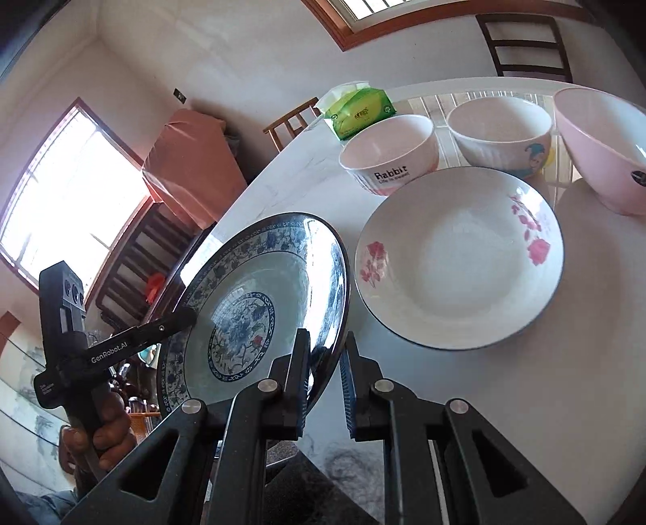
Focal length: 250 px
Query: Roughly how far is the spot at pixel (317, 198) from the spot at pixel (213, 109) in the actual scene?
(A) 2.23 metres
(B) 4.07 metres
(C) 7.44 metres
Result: A
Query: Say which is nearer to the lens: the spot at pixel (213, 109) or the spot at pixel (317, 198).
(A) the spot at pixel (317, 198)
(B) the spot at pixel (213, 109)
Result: A
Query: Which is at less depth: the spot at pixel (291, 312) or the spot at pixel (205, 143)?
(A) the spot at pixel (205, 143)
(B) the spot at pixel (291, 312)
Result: B
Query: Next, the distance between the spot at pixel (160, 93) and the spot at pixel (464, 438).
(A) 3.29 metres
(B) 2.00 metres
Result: A
